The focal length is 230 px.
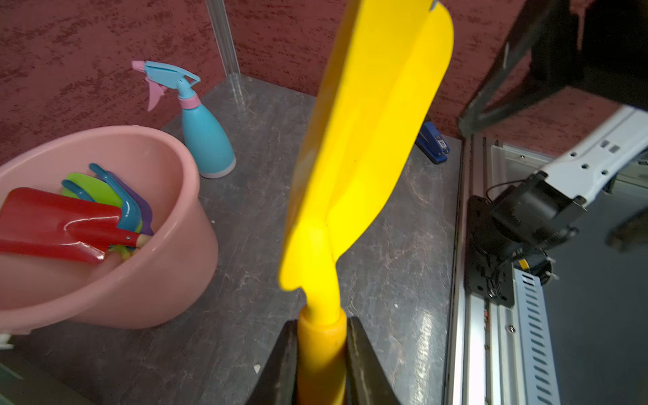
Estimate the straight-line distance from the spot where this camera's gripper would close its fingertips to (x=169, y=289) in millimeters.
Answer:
251

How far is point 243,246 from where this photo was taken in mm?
401

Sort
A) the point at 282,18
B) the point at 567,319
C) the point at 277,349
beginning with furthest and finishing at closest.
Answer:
the point at 282,18, the point at 567,319, the point at 277,349

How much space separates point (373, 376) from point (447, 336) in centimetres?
35.3

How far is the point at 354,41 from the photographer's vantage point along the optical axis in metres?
0.049

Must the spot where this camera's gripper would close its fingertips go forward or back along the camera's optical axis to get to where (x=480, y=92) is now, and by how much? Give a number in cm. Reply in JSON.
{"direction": "forward", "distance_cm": 5.1}

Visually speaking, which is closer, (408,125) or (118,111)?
(408,125)

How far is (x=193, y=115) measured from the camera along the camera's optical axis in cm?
39.2

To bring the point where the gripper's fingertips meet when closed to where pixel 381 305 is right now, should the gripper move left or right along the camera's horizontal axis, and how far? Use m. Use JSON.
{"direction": "right", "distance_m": 0.094}

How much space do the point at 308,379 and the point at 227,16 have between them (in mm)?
824

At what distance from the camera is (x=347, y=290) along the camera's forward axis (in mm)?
366

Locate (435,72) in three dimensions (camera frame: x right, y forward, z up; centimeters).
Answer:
(4.1, 8.1, 4.3)

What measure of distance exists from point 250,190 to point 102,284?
0.302m

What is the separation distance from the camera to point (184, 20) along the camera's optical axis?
56.7 cm

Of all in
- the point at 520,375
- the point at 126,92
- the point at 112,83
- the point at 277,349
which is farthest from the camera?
the point at 126,92

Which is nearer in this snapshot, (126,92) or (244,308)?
(244,308)

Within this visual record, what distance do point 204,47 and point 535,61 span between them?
2.466 ft

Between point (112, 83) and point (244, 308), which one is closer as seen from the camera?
point (244, 308)

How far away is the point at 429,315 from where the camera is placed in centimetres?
35.1

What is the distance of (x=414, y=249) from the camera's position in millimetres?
412

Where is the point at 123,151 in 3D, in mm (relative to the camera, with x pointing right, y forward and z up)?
(-259, 297, 60)

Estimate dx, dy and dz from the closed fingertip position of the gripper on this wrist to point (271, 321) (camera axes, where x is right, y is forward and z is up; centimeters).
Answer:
(-7.4, 24.1, -11.7)

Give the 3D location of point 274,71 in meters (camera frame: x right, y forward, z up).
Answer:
(-0.145, 0.704, 0.376)

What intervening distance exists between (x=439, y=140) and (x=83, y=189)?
0.630 metres

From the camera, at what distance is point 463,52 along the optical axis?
1.616 ft

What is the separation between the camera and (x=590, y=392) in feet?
0.996

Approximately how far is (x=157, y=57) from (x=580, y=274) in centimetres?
95.4
